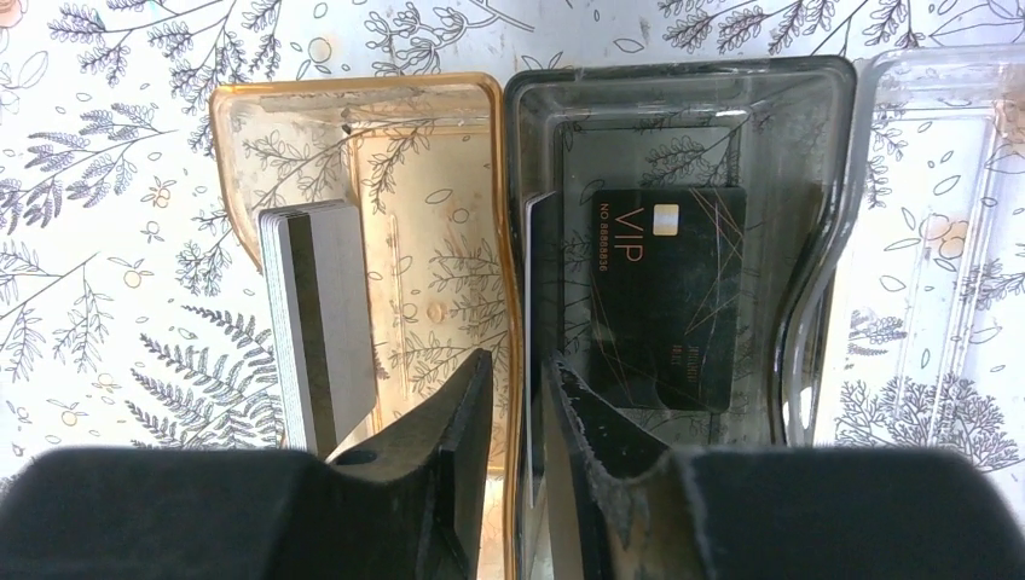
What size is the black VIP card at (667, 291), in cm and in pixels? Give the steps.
True size ≈ 8.3 cm
Edges: (666, 407), (668, 189)
Size in pixels = √((668 - 666)² + (407 - 189)²) = 218 px
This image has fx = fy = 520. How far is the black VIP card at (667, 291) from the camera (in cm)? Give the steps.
Distance = focal length · true size / size in pixels = 520 · 8.3 / 218 = 19.8 cm
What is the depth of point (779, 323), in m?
0.19
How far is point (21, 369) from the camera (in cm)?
25.2
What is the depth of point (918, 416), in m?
0.20
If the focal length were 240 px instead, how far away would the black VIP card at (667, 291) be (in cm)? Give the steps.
Distance = focal length · true size / size in pixels = 240 · 8.3 / 218 = 9.1 cm
